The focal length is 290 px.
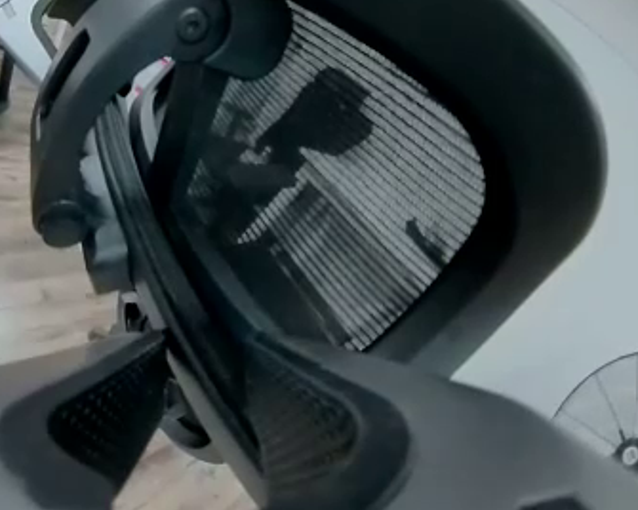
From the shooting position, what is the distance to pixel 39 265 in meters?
0.710

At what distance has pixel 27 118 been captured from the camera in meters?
0.869

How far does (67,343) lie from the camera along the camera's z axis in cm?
71.1

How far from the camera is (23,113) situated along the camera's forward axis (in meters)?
0.860

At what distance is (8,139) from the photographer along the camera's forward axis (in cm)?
74.0

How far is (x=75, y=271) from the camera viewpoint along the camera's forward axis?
0.839 metres

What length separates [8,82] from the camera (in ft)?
2.380

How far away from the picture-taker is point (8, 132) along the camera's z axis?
75.2cm
